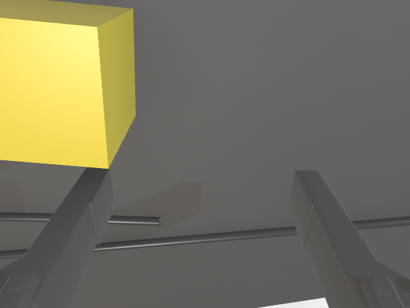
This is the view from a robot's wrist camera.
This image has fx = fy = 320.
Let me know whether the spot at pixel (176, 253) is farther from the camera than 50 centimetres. no
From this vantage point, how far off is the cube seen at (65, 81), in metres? 0.094 metres
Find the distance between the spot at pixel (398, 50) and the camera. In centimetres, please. 13.2 centimetres
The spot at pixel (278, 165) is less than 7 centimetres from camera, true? no
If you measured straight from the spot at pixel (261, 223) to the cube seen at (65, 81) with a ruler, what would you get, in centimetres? 13.0 centimetres
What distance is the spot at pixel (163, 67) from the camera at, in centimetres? 13.7 centimetres
